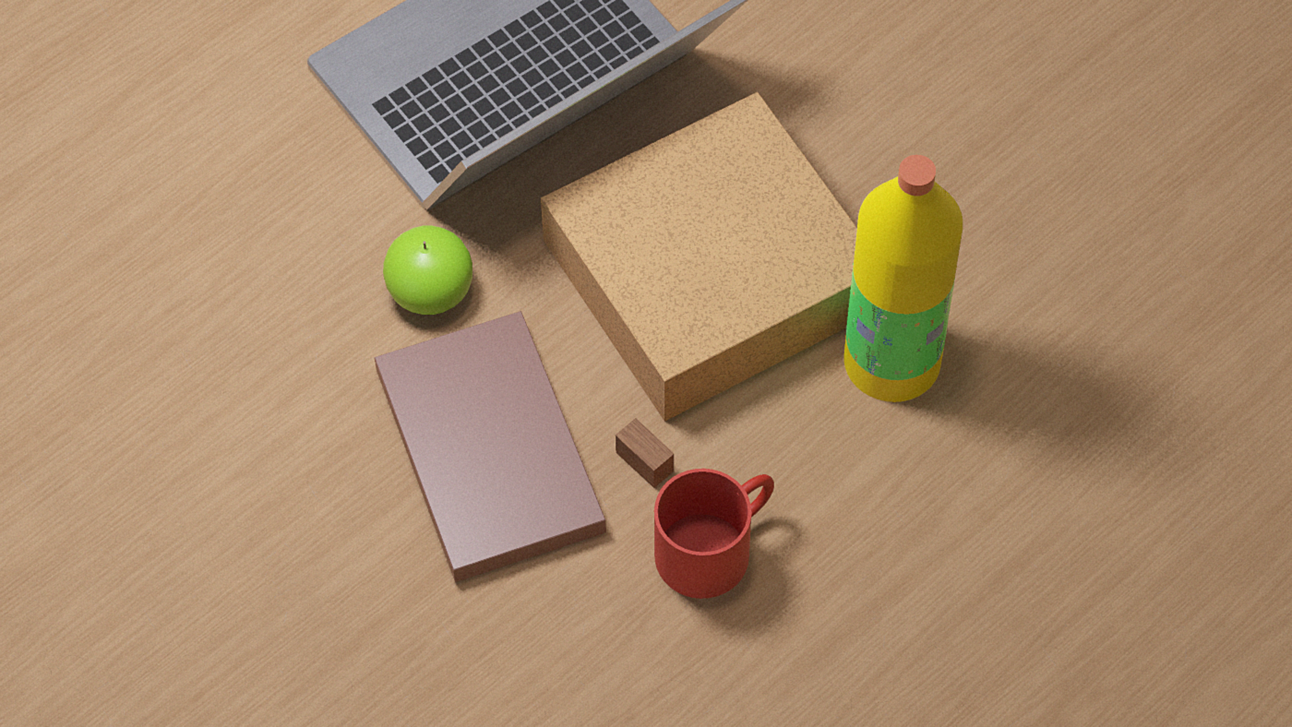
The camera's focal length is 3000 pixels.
How far is the laptop seen at (492, 77) from me, looking through this camera in m? Leave out the unit. 2.85
How distant is the spot at pixel (831, 215) from the spot at pixel (1276, 249) in m? Leave out the unit. 0.42
Checking: how far is the spot at pixel (831, 215) from my camera right now in m? Leave out the unit. 2.70
Quick one: depth of the box seen at (707, 254) in m? Leave out the unit. 2.68
